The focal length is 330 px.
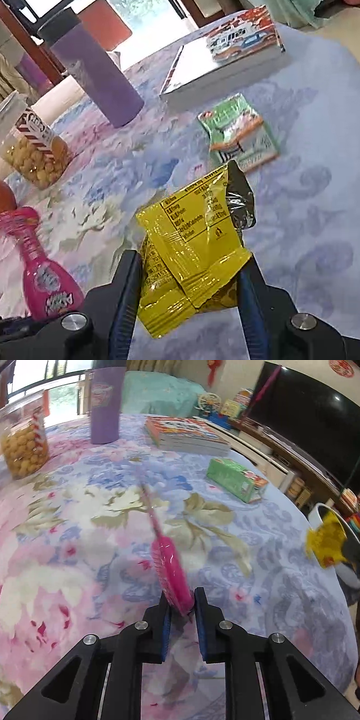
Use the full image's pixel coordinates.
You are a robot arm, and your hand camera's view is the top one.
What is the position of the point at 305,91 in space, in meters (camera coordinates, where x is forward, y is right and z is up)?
(0.254, 0.104, 0.073)

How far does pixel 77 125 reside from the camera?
0.58 m

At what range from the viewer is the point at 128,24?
3.12 m

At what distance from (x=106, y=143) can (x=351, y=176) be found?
319 millimetres

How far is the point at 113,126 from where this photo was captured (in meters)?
0.45

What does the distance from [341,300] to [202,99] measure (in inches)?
10.61

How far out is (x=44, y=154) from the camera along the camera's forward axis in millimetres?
447

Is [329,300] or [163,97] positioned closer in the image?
[329,300]

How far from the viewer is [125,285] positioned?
100mm

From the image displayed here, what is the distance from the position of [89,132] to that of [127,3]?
120.19 inches

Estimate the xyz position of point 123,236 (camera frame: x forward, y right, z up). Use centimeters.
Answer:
(25.4, -4.4, -4.4)

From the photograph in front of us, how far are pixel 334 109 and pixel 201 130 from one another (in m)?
0.13

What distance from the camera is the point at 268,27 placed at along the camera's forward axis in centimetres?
34.2

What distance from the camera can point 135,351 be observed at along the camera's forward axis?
170 millimetres

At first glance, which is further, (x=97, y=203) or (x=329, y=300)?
(x=97, y=203)

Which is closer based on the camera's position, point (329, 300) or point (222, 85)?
point (329, 300)

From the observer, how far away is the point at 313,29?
4.655 feet
